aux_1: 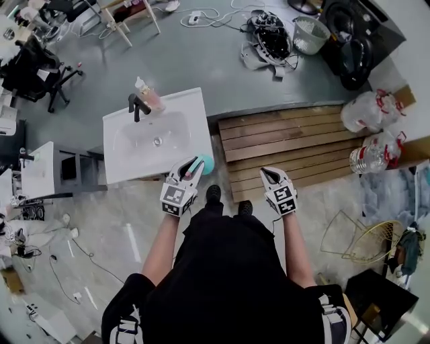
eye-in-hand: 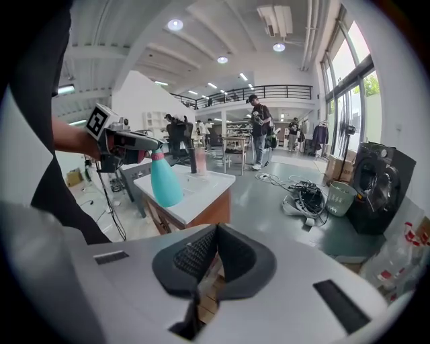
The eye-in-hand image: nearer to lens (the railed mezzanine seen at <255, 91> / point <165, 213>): point <165, 213>
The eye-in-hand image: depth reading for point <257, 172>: 6.8 feet
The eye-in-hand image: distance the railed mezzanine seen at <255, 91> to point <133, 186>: 23.7 feet
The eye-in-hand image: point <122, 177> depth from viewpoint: 4.7 feet
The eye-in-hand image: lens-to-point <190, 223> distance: 1.3 feet
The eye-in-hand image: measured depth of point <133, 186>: 3.8 feet
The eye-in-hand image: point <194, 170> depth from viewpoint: 2.5 feet
